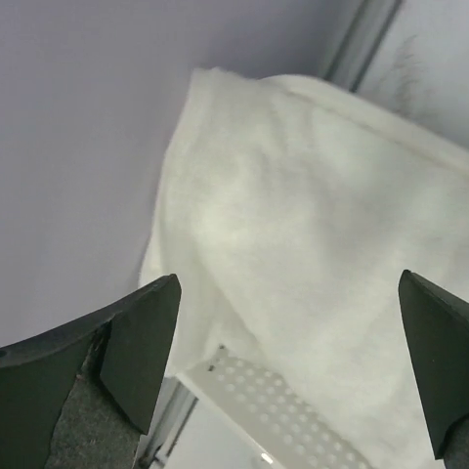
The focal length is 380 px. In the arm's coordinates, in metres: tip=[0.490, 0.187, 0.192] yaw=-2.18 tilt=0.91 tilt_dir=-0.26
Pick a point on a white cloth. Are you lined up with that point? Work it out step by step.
White cloth: at (296, 214)
Where the gripper would land if lowered straight down: (354, 258)
Offset right in the image ≈ -0.039 m
Offset up in the image ≈ 0.028 m
Image right, in the arm's axes = (cos(yaw), sin(yaw)) = (cos(-2.18), sin(-2.18)) = (-0.572, -0.820)
Image up, in the arm's axes = (-sin(yaw), cos(yaw)) = (0.820, -0.572)
Move = offset right × image right + offset up × image up = -0.039 × (-0.572, -0.820) + 0.028 × (0.820, -0.572) = (0.045, 0.016) m
New position = tip + move = (0.490, 0.187) + (0.045, 0.016) = (0.535, 0.203) m
Distance to move = √(0.045² + 0.016²) = 0.048 m
Lined up (within 0.02 m)? 0.048 ≥ 0.02, so no
